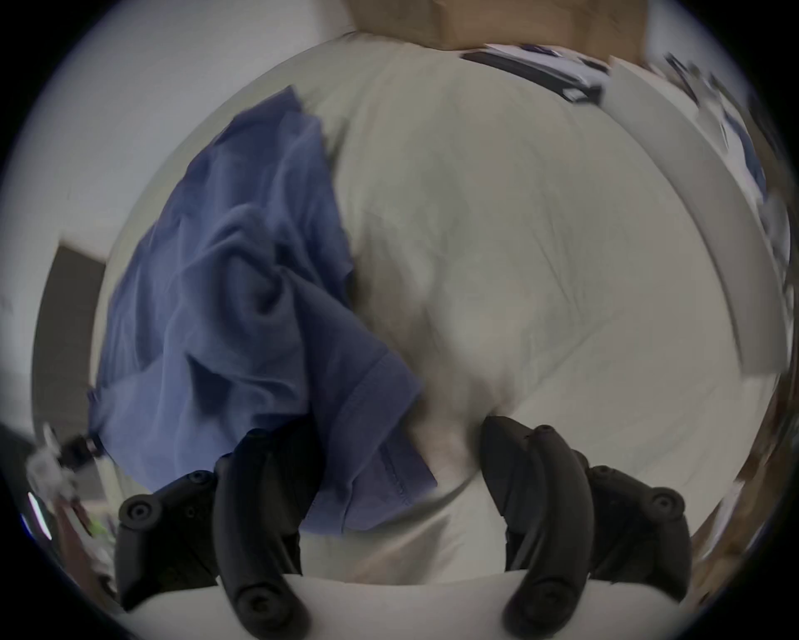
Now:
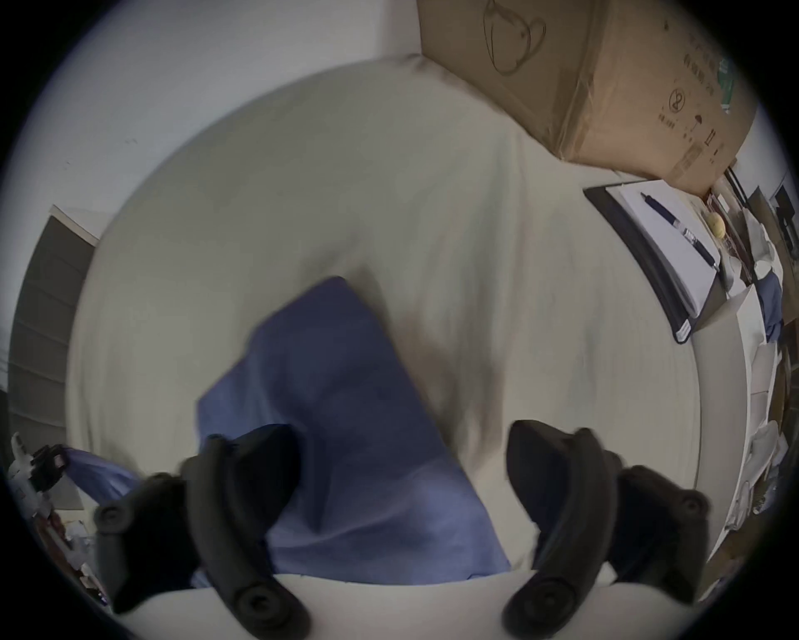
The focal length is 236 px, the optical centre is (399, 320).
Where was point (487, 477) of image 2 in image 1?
[372, 149]
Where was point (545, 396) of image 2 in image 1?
[413, 114]
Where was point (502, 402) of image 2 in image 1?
[380, 121]
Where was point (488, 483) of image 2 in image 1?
[374, 152]
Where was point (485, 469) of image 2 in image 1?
[370, 146]
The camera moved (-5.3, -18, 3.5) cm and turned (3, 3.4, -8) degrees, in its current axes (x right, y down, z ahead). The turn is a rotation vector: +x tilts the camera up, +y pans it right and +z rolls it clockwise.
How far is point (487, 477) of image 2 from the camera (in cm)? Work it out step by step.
Same point in image 1: (372, 149)
Lens distortion: too large to triangulate
Depth ≈ 9.4 cm
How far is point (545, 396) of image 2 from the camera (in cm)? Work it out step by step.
Same point in image 1: (413, 114)
Lens distortion: too large to triangulate
Depth ≈ 10.3 cm
